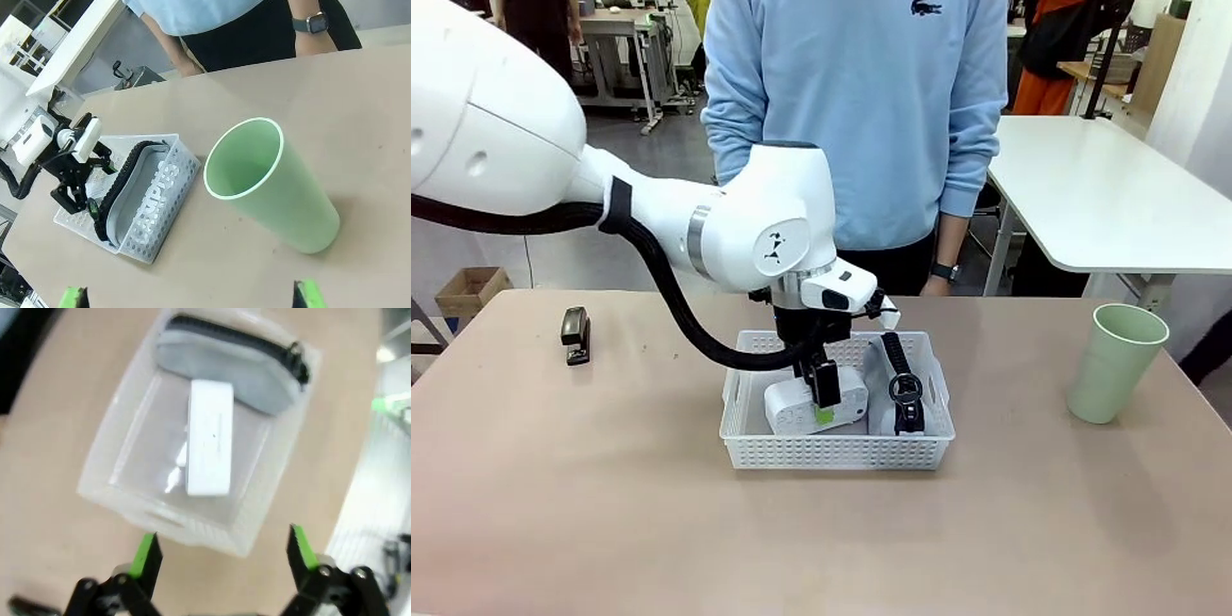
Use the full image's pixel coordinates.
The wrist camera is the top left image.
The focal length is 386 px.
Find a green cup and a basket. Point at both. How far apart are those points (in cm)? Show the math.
Green cup: at (287, 204), depth: about 33.3 cm
Basket: at (154, 204), depth: about 58.4 cm
Offset in the image plane: about 13.2 cm
Depth offset = 58.4 - 33.3 = 25.1 cm
Distance = sqrt(offset in the image plane^2 + depth offset^2) = sqrt(13.2^2 + 25.1^2) = 28.4 cm
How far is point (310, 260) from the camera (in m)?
0.414
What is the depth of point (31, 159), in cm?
59.1
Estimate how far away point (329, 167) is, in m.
0.458
